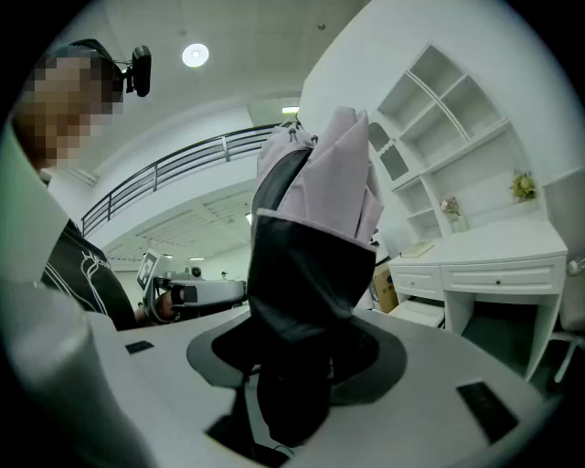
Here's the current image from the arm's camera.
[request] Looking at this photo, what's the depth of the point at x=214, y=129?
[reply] approximately 2.347 metres
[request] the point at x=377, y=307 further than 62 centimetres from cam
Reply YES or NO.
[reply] YES
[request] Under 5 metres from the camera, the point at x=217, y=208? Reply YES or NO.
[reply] YES
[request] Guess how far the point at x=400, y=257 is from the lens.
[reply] approximately 0.894 metres
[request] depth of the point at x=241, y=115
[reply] approximately 2.541 metres
